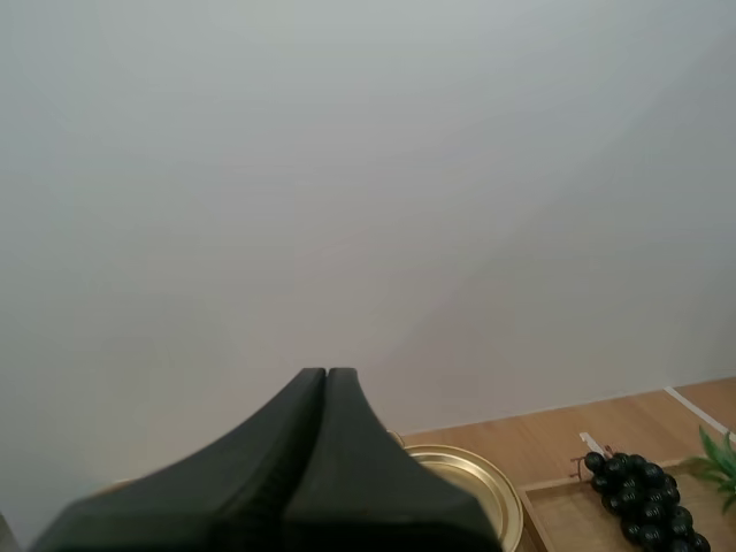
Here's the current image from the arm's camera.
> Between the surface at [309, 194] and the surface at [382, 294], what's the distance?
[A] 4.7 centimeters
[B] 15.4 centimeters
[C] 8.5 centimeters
B
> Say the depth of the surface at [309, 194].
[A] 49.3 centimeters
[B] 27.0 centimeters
A
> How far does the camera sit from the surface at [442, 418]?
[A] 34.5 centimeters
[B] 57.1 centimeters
B
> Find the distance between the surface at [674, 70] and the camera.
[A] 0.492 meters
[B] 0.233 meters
A
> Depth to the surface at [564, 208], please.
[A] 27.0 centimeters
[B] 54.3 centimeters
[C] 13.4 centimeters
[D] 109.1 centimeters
B
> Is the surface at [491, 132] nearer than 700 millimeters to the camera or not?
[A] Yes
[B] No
A
